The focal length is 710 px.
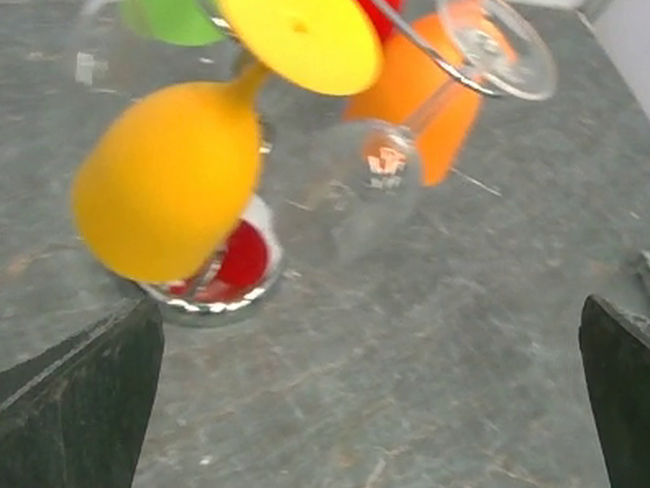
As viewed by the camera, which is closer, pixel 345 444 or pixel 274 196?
pixel 345 444

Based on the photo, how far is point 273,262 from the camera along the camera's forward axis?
605 millimetres

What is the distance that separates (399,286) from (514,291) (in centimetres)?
13.1

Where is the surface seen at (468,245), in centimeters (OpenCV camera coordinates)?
(14.8, 0.2, 71.6)

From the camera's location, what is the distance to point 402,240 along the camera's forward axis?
688mm

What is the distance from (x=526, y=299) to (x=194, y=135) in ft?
1.552

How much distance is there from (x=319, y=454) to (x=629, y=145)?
62.9 centimetres

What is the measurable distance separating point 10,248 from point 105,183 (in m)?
0.237

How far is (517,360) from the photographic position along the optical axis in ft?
2.166

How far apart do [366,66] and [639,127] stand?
79.1 cm

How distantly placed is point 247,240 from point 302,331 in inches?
3.49

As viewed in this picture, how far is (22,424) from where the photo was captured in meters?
0.093

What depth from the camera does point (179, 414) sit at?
0.526 m

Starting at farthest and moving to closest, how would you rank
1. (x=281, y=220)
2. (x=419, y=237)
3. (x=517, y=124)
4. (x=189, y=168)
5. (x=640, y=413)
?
(x=517, y=124), (x=419, y=237), (x=281, y=220), (x=189, y=168), (x=640, y=413)

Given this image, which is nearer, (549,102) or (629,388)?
(629,388)

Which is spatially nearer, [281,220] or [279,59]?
[279,59]

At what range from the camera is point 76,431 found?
0.109 m

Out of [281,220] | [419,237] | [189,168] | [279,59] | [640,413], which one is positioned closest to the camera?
[640,413]

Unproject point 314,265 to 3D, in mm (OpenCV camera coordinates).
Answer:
(-8, 19, 636)

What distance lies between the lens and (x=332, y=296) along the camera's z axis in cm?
62.5

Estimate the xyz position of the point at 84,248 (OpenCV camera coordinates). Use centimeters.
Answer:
(-18.6, 0.3, 56.8)

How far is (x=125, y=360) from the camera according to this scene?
0.427 ft

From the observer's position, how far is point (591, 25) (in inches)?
43.39
